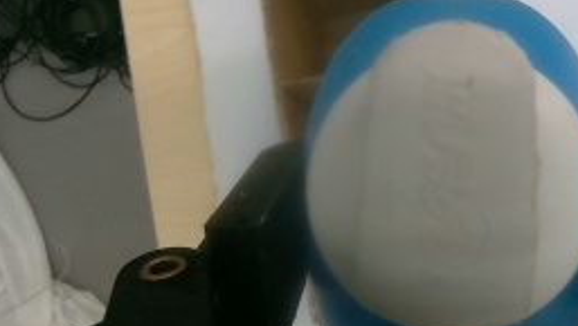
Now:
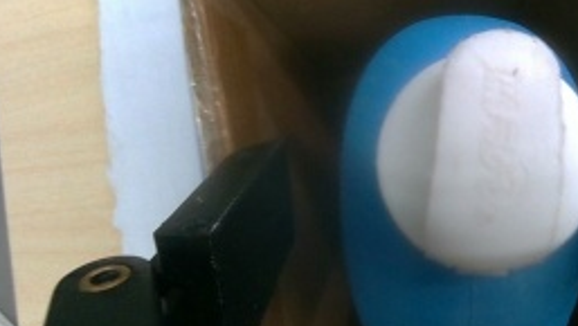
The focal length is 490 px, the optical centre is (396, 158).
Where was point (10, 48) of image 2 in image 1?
[148, 102]
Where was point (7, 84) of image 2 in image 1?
[148, 124]
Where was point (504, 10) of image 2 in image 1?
hidden
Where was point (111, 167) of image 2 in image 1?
[213, 172]
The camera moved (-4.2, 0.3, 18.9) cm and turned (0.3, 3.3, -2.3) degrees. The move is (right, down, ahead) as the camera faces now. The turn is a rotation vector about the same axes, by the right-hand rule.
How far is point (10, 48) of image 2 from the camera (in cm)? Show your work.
Match in image 1: (148, 102)
Lens distortion: small
Corrected for the turn = (148, 102) rotated by (-0.3, -3.3, 2.3) degrees = (114, 92)
Disparity in x = 114 - 10 = 104 px
Pixels from centre = 114 - 396 = -282 px
Depth = (focal length · move right - pixels from centre · move ahead) / disparity = (490 · (-4.2) - (-282) · 18.9) / 104 = (-2058 - (-5329.8)) / 104 = 3271.8 / 104 = 31.5 cm
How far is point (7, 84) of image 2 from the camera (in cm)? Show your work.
Match in image 1: (148, 124)
Lens distortion: small
Corrected for the turn = (148, 124) rotated by (-0.3, -3.3, 2.3) degrees = (113, 115)
Disparity in x = 113 - 7 = 106 px
Pixels from centre = 113 - 396 = -283 px
Depth = (focal length · move right - pixels from centre · move ahead) / disparity = (490 · (-4.2) - (-283) · 18.9) / 106 = (-2058 - (-5348.7)) / 106 = 3290.7 / 106 = 31.0 cm
